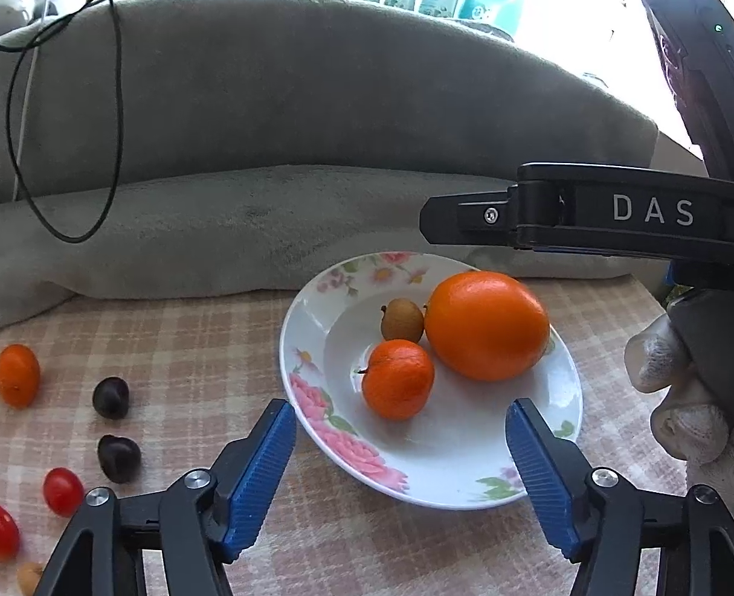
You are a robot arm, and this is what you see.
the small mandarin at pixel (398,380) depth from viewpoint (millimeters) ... 174
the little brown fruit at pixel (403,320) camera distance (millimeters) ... 220
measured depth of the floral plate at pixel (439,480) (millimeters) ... 154
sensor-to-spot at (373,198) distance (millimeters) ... 261
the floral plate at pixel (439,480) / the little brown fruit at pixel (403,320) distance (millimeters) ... 97
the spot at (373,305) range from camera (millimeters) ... 242
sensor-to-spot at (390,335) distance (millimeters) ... 223
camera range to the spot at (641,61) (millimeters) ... 963
